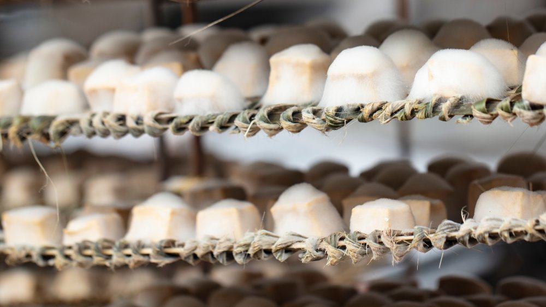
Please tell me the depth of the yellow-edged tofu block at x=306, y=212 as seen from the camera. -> 582 mm.
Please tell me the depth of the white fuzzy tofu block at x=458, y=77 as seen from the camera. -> 506 mm.
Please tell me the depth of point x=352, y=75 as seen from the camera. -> 530 mm.
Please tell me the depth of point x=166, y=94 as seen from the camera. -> 597 mm.
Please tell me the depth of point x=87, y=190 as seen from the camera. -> 808 mm.
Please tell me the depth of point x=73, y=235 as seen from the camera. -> 638 mm.
